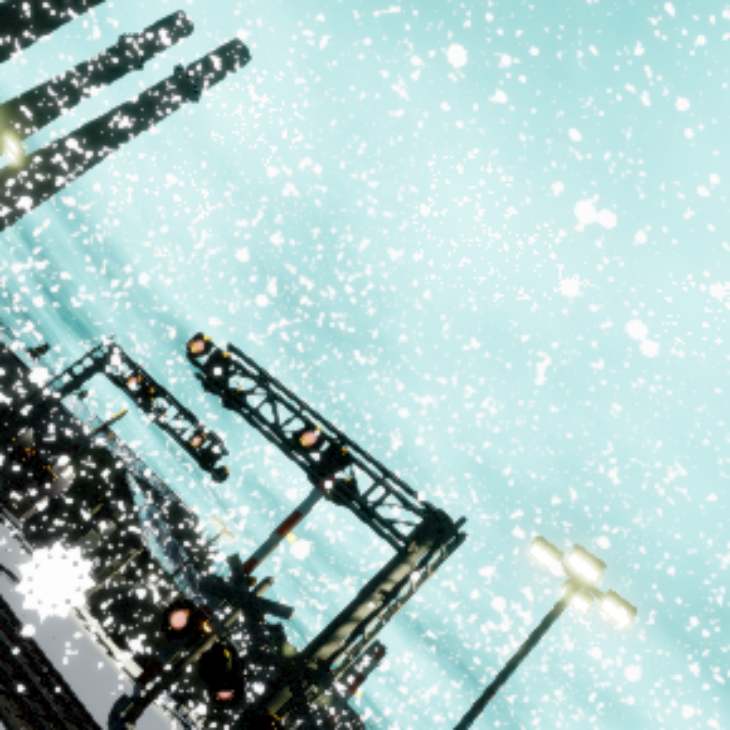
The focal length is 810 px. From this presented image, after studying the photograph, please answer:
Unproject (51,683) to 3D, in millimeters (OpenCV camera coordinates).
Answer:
(-8598, 8681, 22433)

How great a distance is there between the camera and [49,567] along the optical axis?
59.8 inches

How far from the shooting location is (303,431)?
18.4 metres

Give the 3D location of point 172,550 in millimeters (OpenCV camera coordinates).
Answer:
(-15344, 14588, 64647)

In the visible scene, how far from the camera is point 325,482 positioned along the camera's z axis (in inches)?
643

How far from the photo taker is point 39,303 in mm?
11996

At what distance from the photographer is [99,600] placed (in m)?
61.5

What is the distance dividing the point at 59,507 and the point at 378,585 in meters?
46.0

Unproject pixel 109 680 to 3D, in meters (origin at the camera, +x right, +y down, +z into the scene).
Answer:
(-11.96, 14.69, 38.22)

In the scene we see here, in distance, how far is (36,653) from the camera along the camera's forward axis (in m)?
25.2

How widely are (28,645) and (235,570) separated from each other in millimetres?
13257

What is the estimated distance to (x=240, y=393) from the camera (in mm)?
21337

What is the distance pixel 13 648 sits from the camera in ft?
75.1

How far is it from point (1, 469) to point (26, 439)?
278 cm

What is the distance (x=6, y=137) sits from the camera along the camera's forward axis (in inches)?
1104
